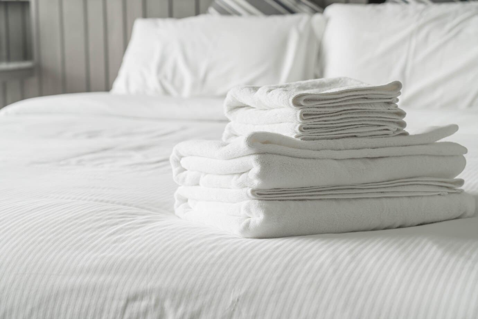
Operator: What's the span of the folded towel located at (323, 214) along its longest direction in inches?
Robot: Approx. 17.4 inches
Operator: How long is the stack of folded white towels located at (319, 163), as best you can tell in inches?
Robot: Approx. 17.5 inches
Operator: From where this photo was taken, how far away is the white pillow located at (218, 53) in inches?
Robot: Approx. 92.9 inches
